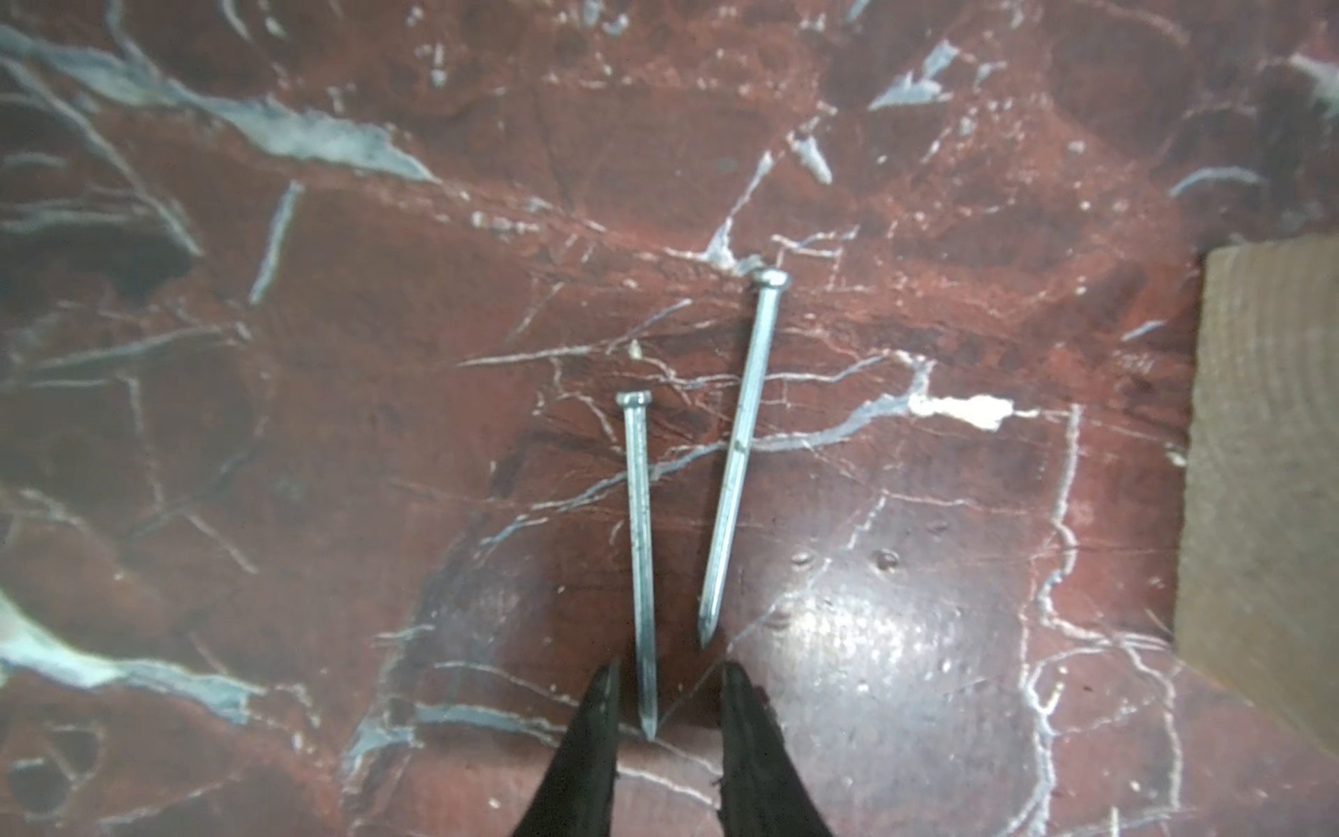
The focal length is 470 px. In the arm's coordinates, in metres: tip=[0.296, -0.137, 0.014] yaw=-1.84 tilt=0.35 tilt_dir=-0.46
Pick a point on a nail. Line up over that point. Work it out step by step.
Nail: pixel (774, 280)
Going straight down, the gripper lands at: (668, 673)
Gap right in the image: about 0.018 m
Gap up in the image: about 0.073 m
Image right, in the arm's axes = (cos(yaw), sin(yaw)) = (cos(-1.84), sin(-1.84)) = (-0.266, -0.964)
Image up, in the arm's axes = (-sin(yaw), cos(yaw)) = (0.964, -0.266)
Move = gap right * image right + gap up * image up = 0.018 * (-0.266, -0.964) + 0.073 * (0.964, -0.266) = (0.066, -0.037) m
Goal = tip + move = (0.296, -0.137) + (0.066, -0.037) = (0.362, -0.174) m
Length of the move = sqrt(0.066^2 + (-0.037)^2) = 0.076 m
Lined up to begin with (within 0.02 m)? 0.076 >= 0.02, so no
